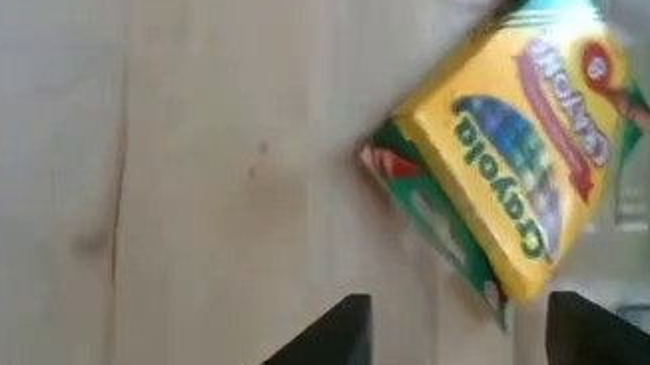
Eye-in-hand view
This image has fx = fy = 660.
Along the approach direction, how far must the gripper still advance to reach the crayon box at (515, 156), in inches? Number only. 3.7
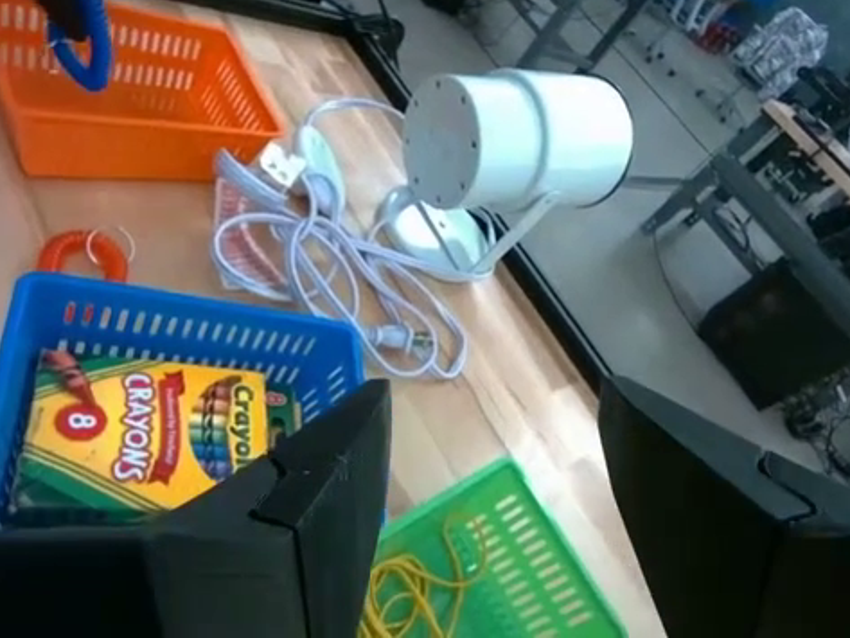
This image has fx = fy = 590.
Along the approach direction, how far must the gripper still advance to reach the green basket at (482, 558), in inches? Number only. 6.7
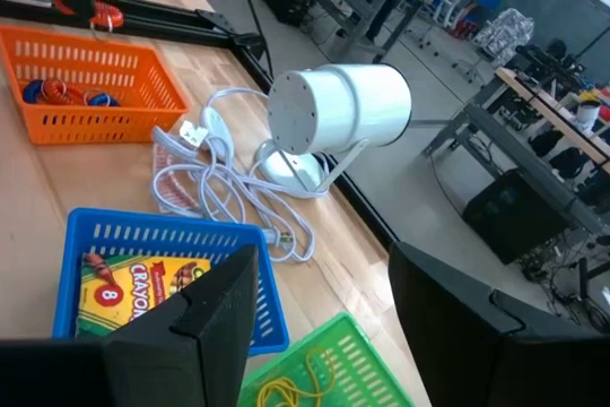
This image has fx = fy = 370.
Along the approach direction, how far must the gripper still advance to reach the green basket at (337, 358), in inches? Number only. 6.5
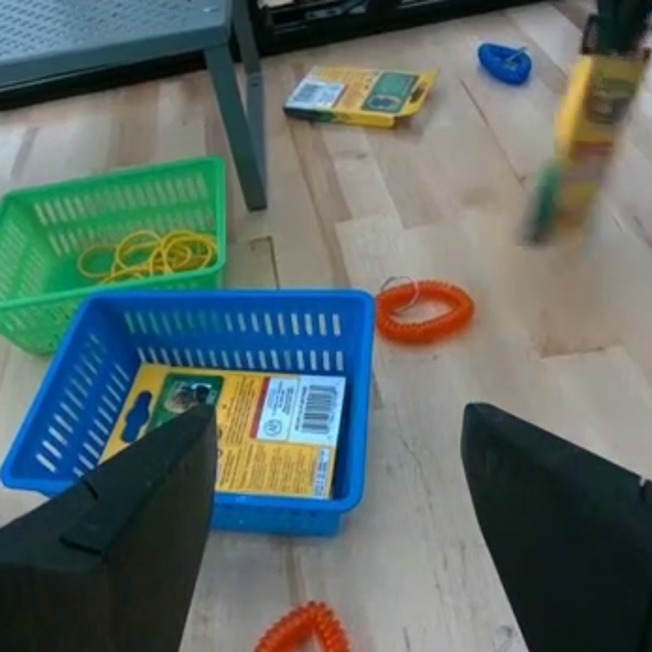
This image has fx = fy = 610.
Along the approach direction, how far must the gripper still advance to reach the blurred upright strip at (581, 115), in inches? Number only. 9.1
